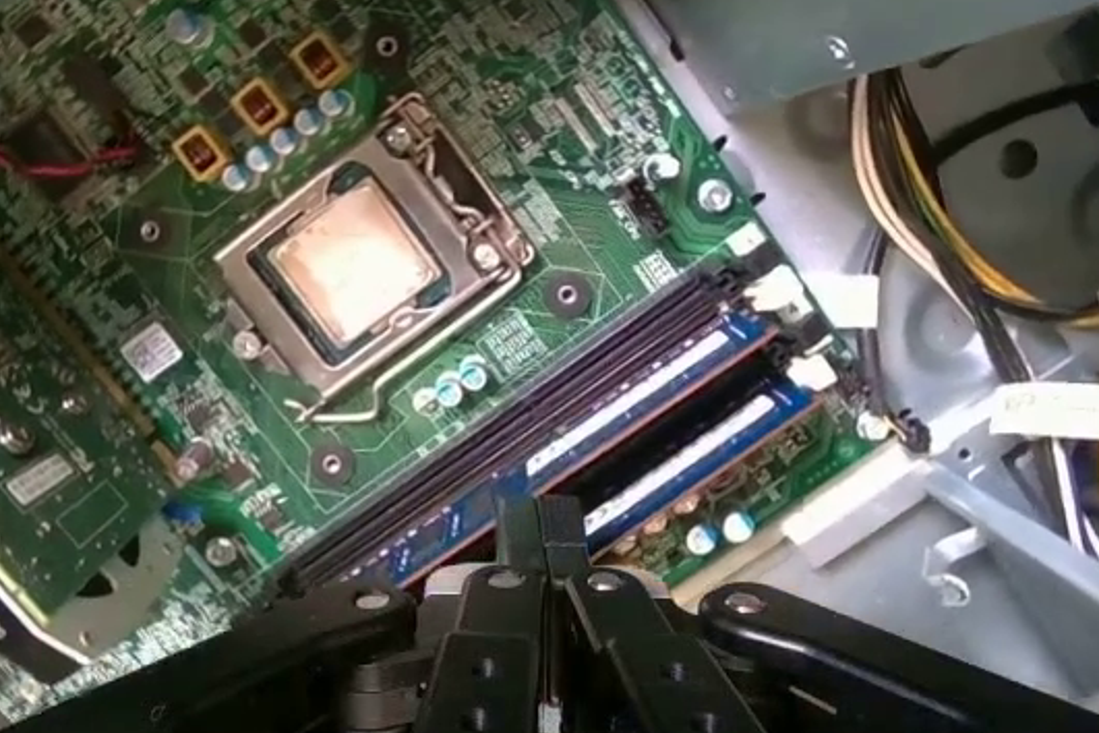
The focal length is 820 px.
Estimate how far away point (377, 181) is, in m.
0.197
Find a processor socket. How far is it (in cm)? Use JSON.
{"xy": [396, 243], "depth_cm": 20.0}
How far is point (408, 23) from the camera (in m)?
0.197
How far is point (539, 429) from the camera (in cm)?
20.5
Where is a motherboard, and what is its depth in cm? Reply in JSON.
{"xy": [294, 232], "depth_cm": 20.1}
